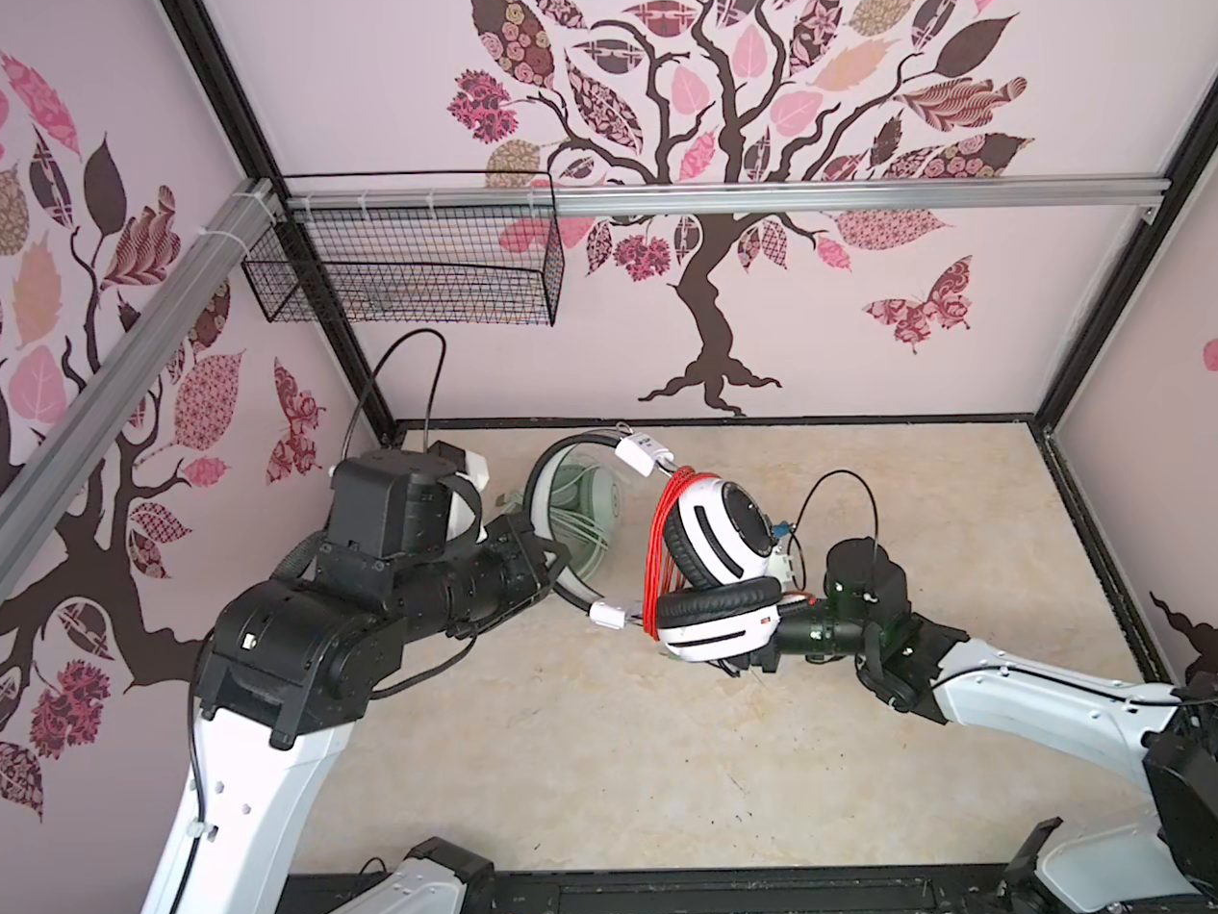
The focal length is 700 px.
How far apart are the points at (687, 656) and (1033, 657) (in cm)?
64.8
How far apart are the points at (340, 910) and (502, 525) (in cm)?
32.4
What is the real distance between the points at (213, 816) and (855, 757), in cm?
70.8
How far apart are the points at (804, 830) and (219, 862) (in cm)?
63.5
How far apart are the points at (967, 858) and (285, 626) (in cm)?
76.8
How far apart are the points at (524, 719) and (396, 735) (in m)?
0.163
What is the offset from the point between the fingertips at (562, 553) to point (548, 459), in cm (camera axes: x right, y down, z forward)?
-0.3, -8.2, -4.5
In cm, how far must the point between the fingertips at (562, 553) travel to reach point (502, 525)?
10.9
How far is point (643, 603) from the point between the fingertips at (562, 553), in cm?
11.8
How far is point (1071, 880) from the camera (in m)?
0.618
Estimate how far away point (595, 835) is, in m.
0.816
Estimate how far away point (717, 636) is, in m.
0.501
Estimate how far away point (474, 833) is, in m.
0.817
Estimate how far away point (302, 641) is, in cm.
36.3
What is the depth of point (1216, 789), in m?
0.435
